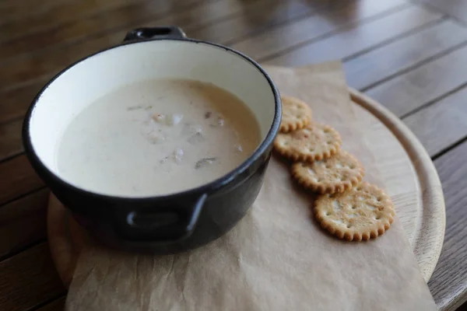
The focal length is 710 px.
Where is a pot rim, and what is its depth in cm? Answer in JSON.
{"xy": [169, 196], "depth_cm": 35.1}
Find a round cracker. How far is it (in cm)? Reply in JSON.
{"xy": [356, 212], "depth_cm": 42.8}
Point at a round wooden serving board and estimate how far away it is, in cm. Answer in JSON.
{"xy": [393, 170], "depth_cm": 46.7}
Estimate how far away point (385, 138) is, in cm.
49.2
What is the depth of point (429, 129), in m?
0.513
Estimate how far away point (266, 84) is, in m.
0.429
